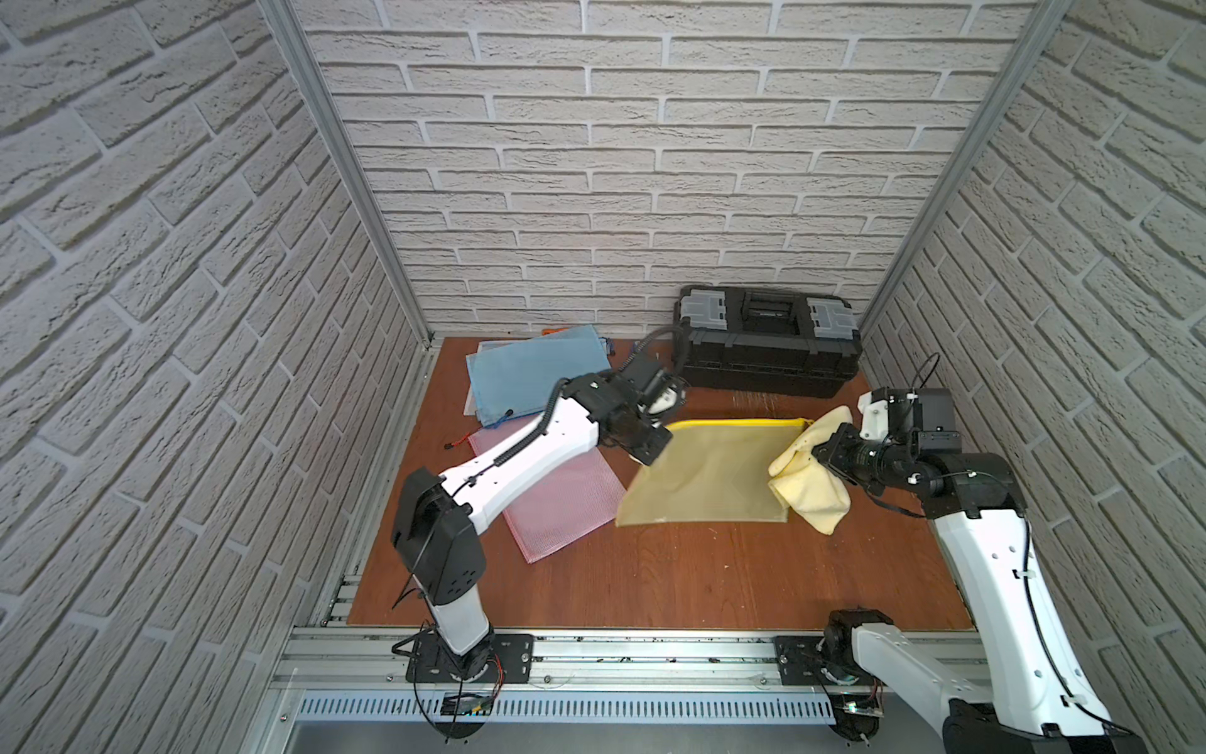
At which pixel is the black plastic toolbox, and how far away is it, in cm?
(776, 341), 99.0 cm
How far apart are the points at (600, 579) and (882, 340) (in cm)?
92.0
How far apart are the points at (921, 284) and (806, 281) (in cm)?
24.0
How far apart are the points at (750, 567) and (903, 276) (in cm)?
76.3
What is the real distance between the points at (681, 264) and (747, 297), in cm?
18.4
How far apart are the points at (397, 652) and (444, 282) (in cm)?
79.8
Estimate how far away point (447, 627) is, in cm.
57.0
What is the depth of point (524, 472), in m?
0.487
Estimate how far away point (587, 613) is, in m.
0.805
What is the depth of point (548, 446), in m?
0.510
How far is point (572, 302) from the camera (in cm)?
117.5
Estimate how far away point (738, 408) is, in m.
1.085
